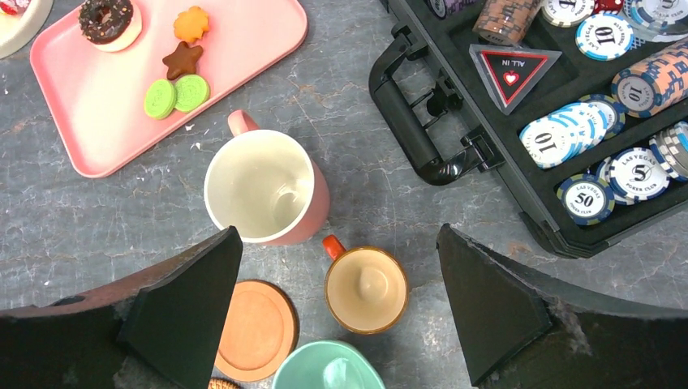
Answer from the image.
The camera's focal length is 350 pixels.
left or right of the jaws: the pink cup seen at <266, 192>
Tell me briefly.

Left, as far as I can tell.

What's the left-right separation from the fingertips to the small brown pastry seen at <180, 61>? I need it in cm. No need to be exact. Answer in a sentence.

It's 18 centimeters left.

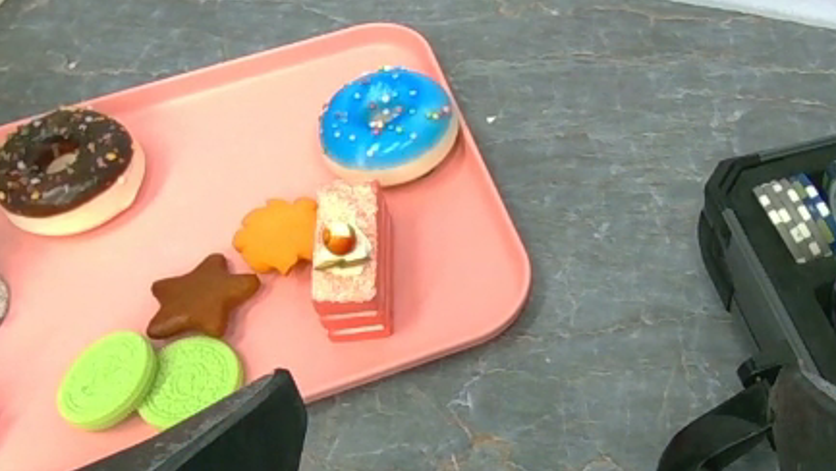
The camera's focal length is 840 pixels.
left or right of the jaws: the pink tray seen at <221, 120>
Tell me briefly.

Left, as far as I can tell.

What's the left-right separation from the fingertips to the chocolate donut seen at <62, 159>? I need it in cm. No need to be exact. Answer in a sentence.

It's 23 centimeters left.

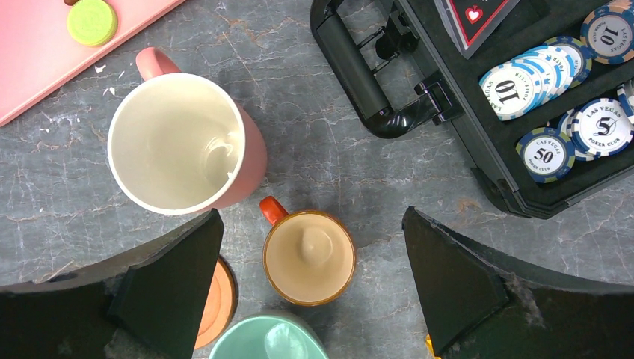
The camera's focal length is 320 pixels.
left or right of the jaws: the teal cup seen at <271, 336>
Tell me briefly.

Left, as far as I can tell.

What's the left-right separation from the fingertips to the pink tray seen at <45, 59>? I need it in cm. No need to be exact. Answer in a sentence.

It's 25 centimeters left.

